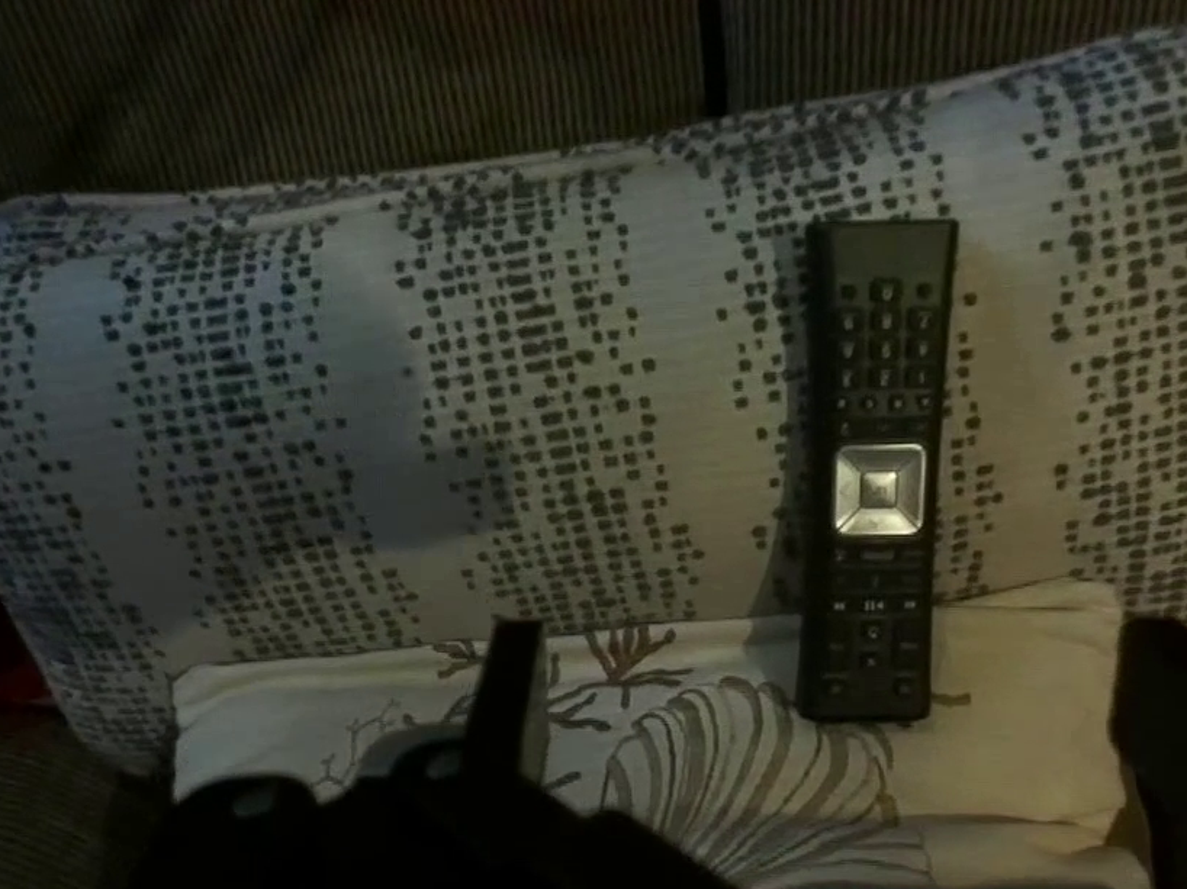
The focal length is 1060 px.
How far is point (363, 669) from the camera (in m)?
0.463
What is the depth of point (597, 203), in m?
0.405
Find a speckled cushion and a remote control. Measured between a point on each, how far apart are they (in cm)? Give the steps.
Speckled cushion: pixel (572, 393), depth: about 39.9 cm
Remote control: pixel (878, 421), depth: about 37.8 cm
Difference across the image: about 11.1 cm
Depth difference = 39.9 - 37.8 = 2.1 cm
Total distance = sqrt(difference across the image^2 + depth difference^2) = sqrt(11.1^2 + 2.1^2) = 11.3 cm
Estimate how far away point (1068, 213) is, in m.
0.385
